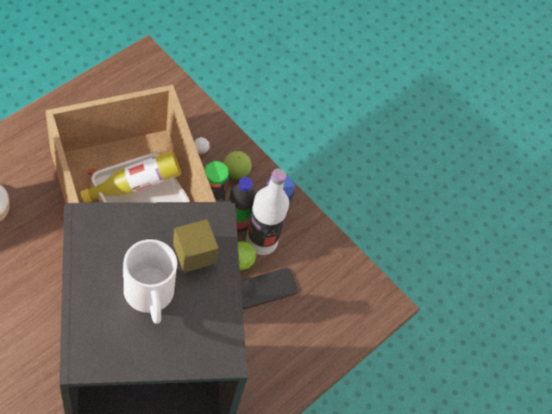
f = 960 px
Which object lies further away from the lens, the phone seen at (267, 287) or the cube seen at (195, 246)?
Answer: The phone
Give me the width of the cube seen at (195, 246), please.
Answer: 0.2 feet
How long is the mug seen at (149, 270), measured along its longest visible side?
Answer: 0.4 feet
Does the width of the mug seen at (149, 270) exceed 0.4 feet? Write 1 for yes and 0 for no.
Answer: 0
